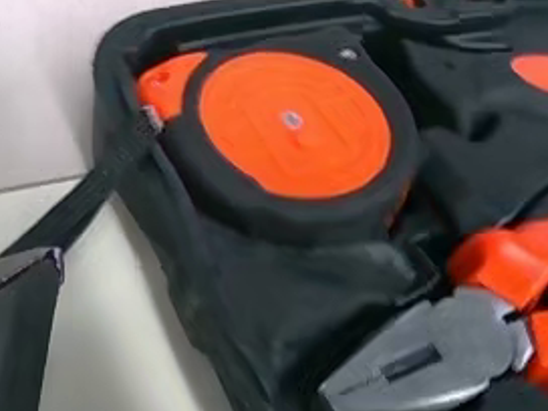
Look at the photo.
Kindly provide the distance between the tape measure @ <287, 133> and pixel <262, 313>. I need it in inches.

1.7 inches

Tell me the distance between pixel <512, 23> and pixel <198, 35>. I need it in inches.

4.1 inches

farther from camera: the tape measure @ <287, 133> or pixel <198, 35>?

pixel <198, 35>

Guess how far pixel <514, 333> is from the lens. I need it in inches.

6.3 inches

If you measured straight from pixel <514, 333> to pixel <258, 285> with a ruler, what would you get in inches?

2.1 inches

